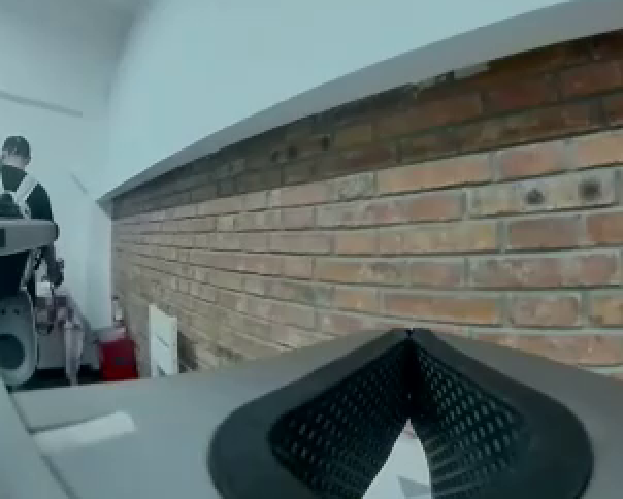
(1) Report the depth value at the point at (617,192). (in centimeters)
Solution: 27.8
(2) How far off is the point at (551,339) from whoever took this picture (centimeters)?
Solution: 36.7
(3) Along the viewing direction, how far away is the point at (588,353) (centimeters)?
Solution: 32.7
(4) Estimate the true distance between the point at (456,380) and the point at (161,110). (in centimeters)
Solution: 137.3
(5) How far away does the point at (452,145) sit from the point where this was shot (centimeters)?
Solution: 46.3
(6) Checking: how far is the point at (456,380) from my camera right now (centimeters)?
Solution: 8.3
